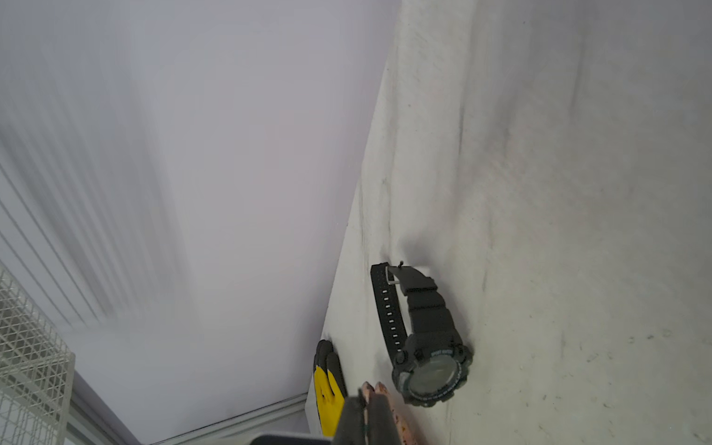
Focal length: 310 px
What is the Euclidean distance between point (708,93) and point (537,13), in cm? about 7.8 centimetres
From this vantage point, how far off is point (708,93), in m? about 0.100 metres
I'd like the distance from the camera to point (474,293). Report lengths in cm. about 20.5 centimetres
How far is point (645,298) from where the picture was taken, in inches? about 4.7 inches
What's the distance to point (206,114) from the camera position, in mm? about 282 millimetres
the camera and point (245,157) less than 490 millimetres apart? yes
